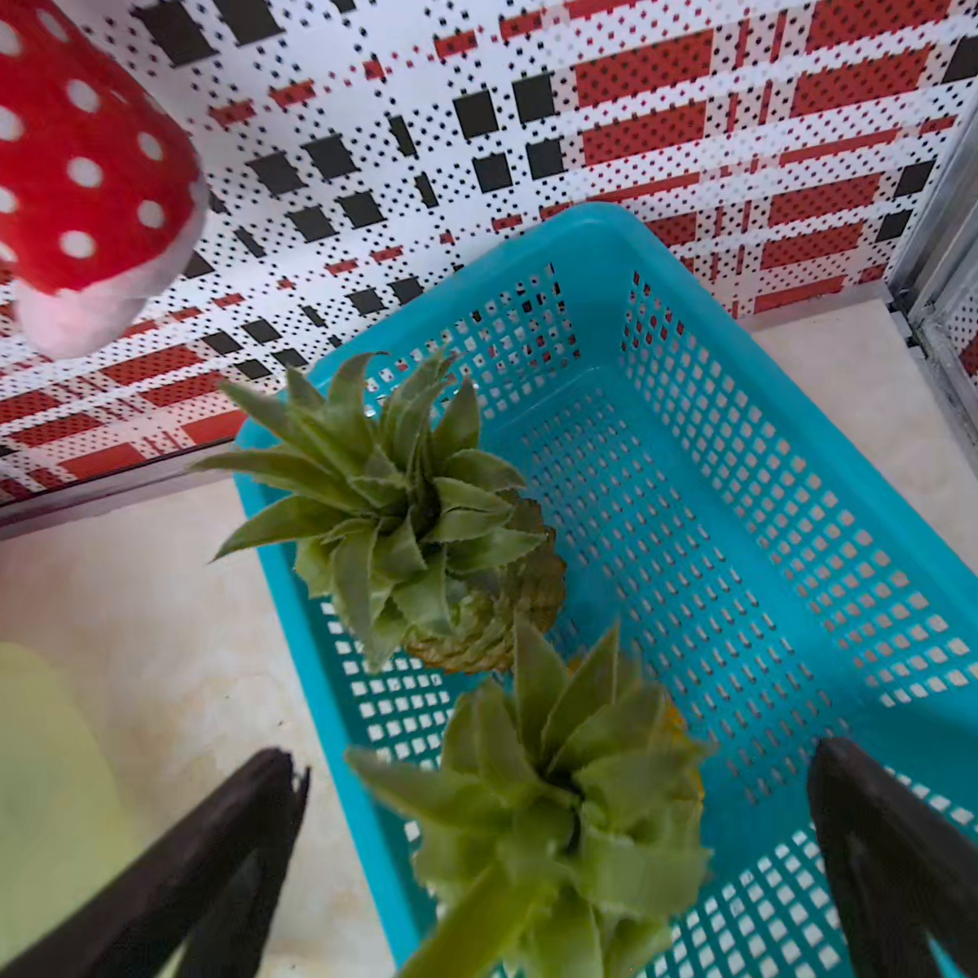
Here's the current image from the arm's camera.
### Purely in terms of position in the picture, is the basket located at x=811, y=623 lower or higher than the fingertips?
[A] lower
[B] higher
[B]

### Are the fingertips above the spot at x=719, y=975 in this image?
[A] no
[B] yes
[B]

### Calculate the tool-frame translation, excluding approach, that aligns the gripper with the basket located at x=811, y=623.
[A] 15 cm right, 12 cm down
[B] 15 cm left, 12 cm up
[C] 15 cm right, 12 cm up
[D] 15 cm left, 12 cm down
[A]

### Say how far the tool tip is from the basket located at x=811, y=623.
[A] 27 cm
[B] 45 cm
[A]

